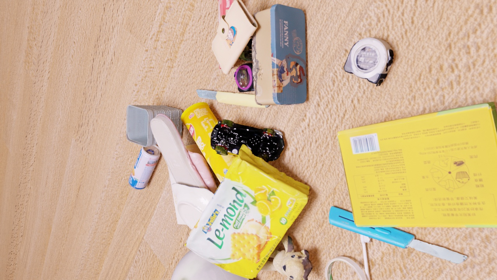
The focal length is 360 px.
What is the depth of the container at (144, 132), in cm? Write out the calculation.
Edges: (126, 126), (182, 126)
True span across the view ~ 13.9 cm
Span in pixels = 182 - 126 = 56 px
Distance = focal length * true span / span in pixels = 360 * 13.9 / 56 = 89.4 cm
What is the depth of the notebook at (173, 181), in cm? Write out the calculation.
Edges: (194, 144), (179, 224)
True span across the view ~ 20.7 cm
Span in pixels = sqrt((194 - 179)**2 + (224 - 144)**2) = 81 px
Distance = focal length * true span / span in pixels = 360 * 20.7 / 81 = 92.0 cm
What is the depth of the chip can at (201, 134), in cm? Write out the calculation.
Edges: (188, 107), (227, 172)
True span across the view ~ 16.5 cm
Span in pixels = sqrt((227 - 188)**2 + (172 - 107)**2) = 76 px
Distance = focal length * true span / span in pixels = 360 * 16.5 / 76 = 78.2 cm
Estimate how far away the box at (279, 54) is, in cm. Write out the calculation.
Edges: (277, 4), (281, 104)
True span across the view ~ 17.9 cm
Span in pixels = sqrt((281 - 277)**2 + (104 - 4)**2) = 100 px
Distance = focal length * true span / span in pixels = 360 * 17.9 / 100 = 64.4 cm
